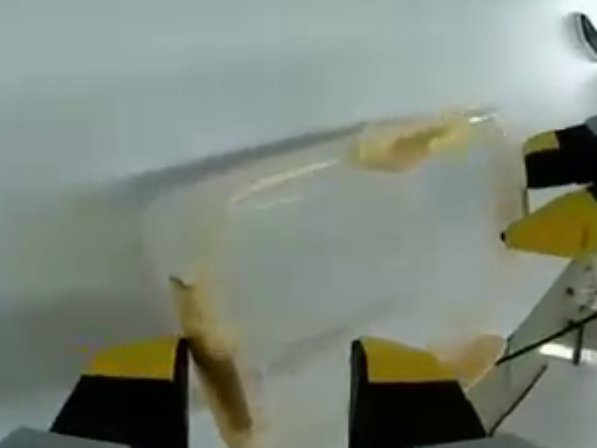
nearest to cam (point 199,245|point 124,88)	Point 124,88.
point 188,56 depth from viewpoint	166 mm.
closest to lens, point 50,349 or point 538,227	Point 50,349.
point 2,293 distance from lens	133 mm.
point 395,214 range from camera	247 mm.
